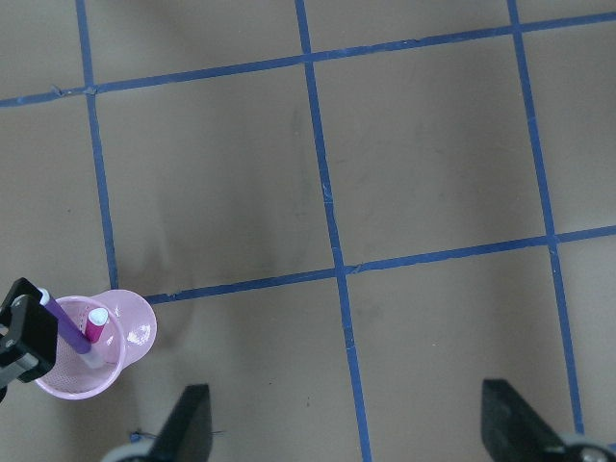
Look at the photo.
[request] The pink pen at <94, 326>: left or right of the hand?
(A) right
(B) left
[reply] B
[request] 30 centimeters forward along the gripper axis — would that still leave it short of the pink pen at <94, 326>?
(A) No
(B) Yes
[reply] A
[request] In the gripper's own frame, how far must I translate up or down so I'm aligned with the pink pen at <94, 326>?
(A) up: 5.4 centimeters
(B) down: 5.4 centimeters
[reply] B
